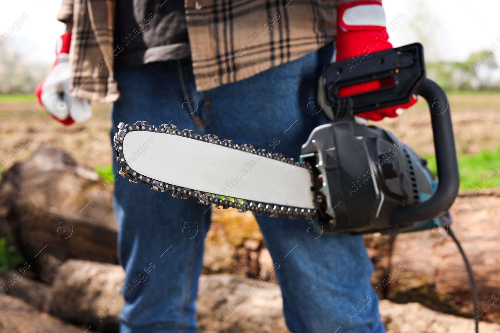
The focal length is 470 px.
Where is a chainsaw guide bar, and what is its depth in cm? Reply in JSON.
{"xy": [214, 170], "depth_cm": 75.1}
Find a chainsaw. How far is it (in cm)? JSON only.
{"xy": [326, 163], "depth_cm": 80.9}
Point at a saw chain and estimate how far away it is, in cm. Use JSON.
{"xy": [208, 196], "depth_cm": 74.5}
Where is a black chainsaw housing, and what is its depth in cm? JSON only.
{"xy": [377, 155], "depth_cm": 81.0}
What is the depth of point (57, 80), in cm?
105.6
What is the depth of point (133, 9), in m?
0.934
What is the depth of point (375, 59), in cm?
80.0
